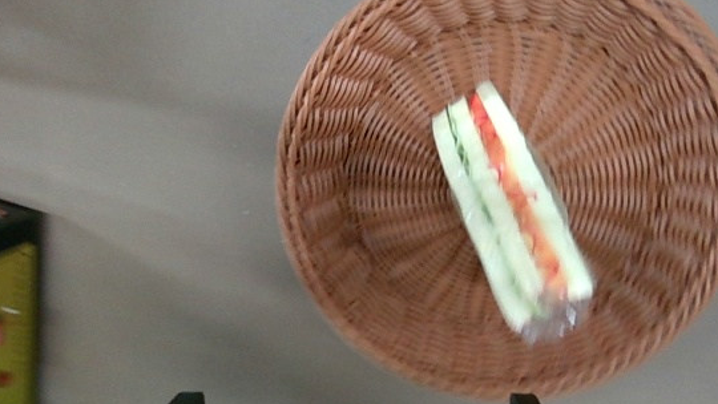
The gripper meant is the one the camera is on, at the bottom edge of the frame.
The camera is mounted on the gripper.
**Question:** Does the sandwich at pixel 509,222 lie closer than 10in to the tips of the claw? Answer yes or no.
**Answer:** Yes

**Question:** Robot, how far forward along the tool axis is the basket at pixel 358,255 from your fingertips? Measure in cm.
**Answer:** ~23.1cm

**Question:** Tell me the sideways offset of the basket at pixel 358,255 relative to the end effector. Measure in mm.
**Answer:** Left by 18mm

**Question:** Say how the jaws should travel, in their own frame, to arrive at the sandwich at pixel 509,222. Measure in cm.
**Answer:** Right by 7.2cm; up by 4.0cm; forward by 12.3cm

